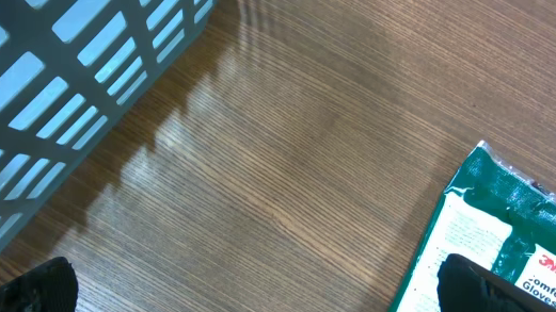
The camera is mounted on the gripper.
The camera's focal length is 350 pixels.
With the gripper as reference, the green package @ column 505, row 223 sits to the right.
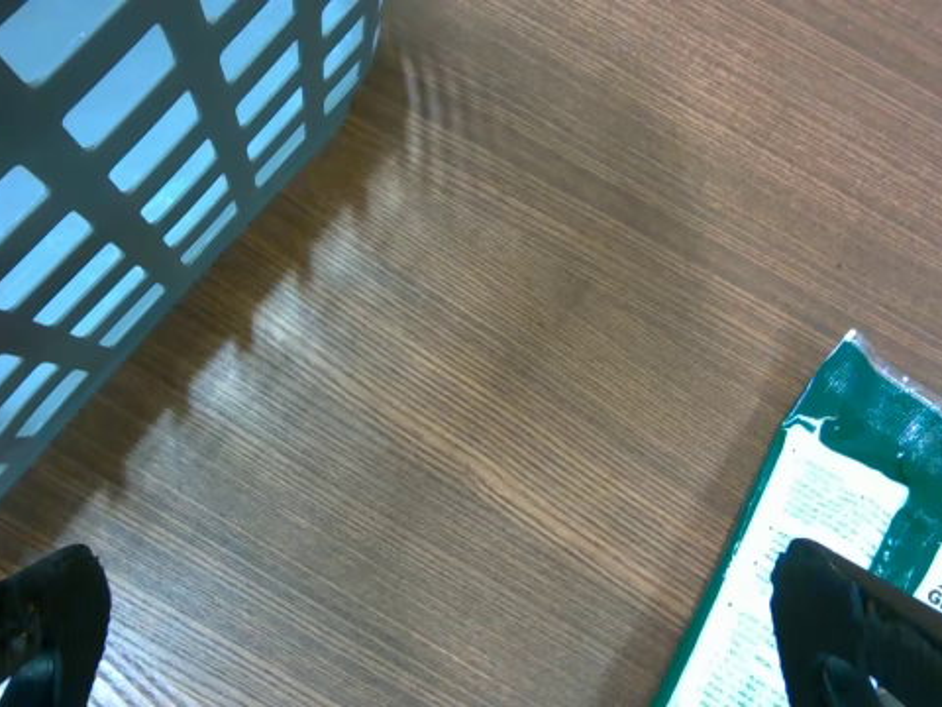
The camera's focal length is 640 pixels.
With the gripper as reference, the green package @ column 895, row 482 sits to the right.
